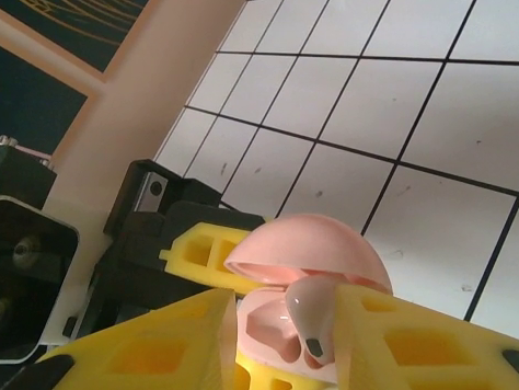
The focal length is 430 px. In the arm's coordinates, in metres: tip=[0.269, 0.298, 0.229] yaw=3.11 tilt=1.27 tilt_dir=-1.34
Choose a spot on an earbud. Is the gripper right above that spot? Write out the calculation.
Earbud: at (309, 314)
Spot straight below the gripper: (319, 324)
Gap right in the image ≈ -0.003 m
Gap up in the image ≈ 0.003 m
Image right, in the arm's axes = (cos(yaw), sin(yaw)) = (cos(3.11), sin(3.11)) = (-1.000, 0.032)
Image up, in the arm's axes = (-sin(yaw), cos(yaw)) = (-0.032, -1.000)
Move = gap right × image right + gap up × image up = -0.003 × (-1.000, 0.032) + 0.003 × (-0.032, -1.000) = (0.003, -0.003) m
New position = tip + move = (0.269, 0.298) + (0.003, -0.003) = (0.272, 0.295) m
Length of the move = √(0.003² + (-0.003)²) = 0.004 m
Lined up (within 0.02 m)? 0.004 < 0.02, so yes
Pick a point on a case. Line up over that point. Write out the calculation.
Case: at (306, 249)
Spot straight below the gripper: (319, 324)
Gap right in the image ≈ -0.001 m
Gap up in the image ≈ 0.018 m
Image right, in the arm's axes = (cos(yaw), sin(yaw)) = (cos(3.11), sin(3.11)) = (-1.000, 0.032)
Image up, in the arm's axes = (-sin(yaw), cos(yaw)) = (-0.032, -1.000)
Move = gap right × image right + gap up × image up = -0.001 × (-1.000, 0.032) + 0.018 × (-0.032, -1.000) = (0.000, -0.018) m
New position = tip + move = (0.269, 0.298) + (0.000, -0.018) = (0.269, 0.280) m
Length of the move = √(0.000² + (-0.018)²) = 0.018 m
Lined up already (within 0.02 m)? 0.018 < 0.02, so yes
